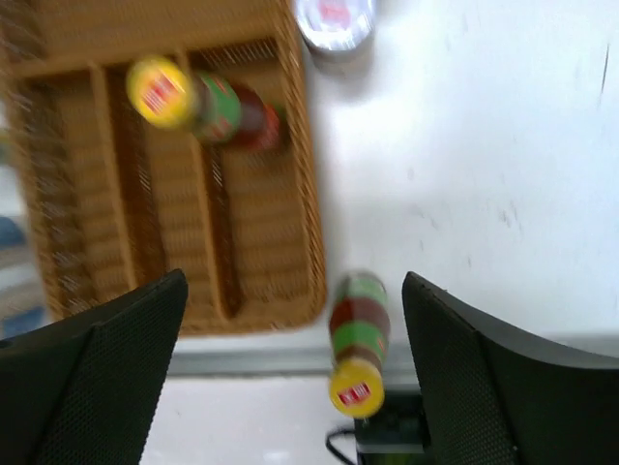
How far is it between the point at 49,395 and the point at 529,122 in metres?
0.410

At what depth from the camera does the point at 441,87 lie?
1.189 feet

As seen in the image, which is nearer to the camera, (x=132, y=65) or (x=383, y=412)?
(x=132, y=65)

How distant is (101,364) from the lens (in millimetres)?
89

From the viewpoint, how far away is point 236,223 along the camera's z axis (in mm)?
406

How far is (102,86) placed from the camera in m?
0.349

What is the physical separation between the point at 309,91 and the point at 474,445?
35.4cm

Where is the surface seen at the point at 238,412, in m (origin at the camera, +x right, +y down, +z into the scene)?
(-0.085, 0.206, 0.448)

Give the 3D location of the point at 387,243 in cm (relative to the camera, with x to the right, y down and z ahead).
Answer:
(8.1, 0.6, 39.5)

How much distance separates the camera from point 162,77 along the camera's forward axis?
0.652 feet

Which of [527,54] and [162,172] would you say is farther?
[162,172]

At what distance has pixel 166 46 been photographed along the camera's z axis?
0.331 meters

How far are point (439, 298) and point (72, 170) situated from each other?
0.441 meters

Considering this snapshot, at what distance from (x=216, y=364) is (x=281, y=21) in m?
0.366

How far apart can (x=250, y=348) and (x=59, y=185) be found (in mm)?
275

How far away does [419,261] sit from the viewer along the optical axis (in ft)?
1.293

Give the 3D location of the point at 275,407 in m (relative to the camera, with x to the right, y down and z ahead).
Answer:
(-0.040, 0.197, 0.440)

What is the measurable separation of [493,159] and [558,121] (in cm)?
6.6

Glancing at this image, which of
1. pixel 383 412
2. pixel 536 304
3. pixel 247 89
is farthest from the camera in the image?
pixel 383 412

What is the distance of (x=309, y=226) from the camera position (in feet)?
1.125

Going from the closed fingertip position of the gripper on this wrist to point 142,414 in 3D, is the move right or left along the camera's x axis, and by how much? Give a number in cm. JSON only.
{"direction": "left", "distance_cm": 4.3}

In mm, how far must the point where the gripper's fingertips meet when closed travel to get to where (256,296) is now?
276

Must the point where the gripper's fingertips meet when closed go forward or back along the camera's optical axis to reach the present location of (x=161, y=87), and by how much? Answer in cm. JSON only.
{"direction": "forward", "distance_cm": 5.1}

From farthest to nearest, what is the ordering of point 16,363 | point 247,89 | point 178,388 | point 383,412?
point 178,388 > point 383,412 > point 247,89 > point 16,363

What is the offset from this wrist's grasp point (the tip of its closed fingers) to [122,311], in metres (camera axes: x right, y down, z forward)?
(-0.044, 0.003, -0.048)

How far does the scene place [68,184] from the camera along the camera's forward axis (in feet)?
1.367

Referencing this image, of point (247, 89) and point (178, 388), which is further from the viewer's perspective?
point (178, 388)
